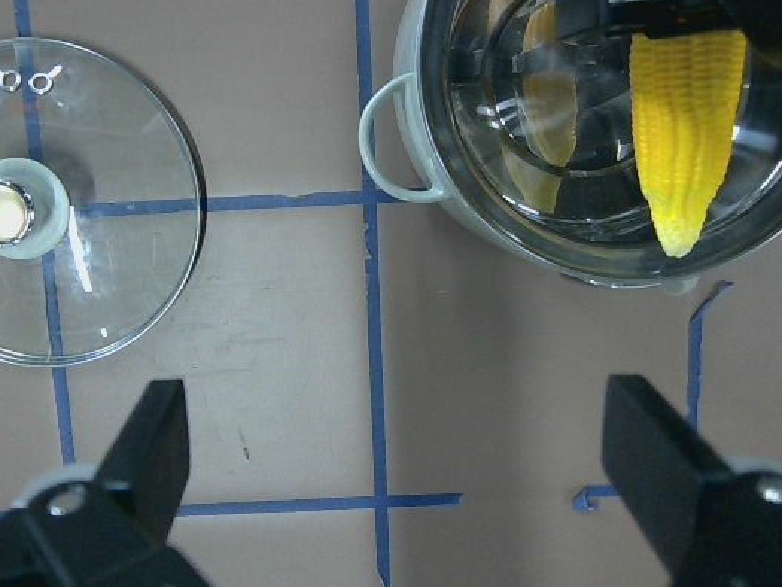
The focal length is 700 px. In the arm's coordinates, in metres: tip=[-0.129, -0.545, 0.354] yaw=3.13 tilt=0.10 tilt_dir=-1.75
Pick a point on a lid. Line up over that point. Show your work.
Lid: at (36, 183)
Spot straight below the gripper: (364, 227)
Error right in the image ≈ -0.216 m
Error up in the image ≈ 0.038 m
Image right, in the arm's axes = (cos(yaw), sin(yaw)) = (cos(3.13), sin(3.13)) = (-1.000, 0.012)
Image up, in the arm's axes = (-sin(yaw), cos(yaw)) = (-0.012, -1.000)
Move = error right × image right + error up × image up = -0.216 × (-1.000, 0.012) + 0.038 × (-0.012, -1.000) = (0.216, -0.041) m
New position = tip + move = (-0.129, -0.545) + (0.216, -0.041) = (0.087, -0.586) m
Length of the move = √(0.216² + (-0.041)²) = 0.220 m
Lined up before the move (within 0.02 m)? 0.220 ≥ 0.02, so no
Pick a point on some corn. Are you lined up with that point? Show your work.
Corn: at (684, 79)
Spot straight below the gripper: (364, 227)
Error right in the image ≈ 0.136 m
Error up in the image ≈ 0.084 m
Image right, in the arm's axes = (cos(yaw), sin(yaw)) = (cos(3.13), sin(3.13)) = (-1.000, 0.012)
Image up, in the arm's axes = (-sin(yaw), cos(yaw)) = (-0.012, -1.000)
Move = error right × image right + error up × image up = 0.136 × (-1.000, 0.012) + 0.084 × (-0.012, -1.000) = (-0.137, -0.082) m
New position = tip + move = (-0.129, -0.545) + (-0.137, -0.082) = (-0.266, -0.627) m
Length of the move = √((-0.137)² + (-0.082)²) = 0.160 m
Lined up (within 0.02 m)? 0.160 ≥ 0.02, so no
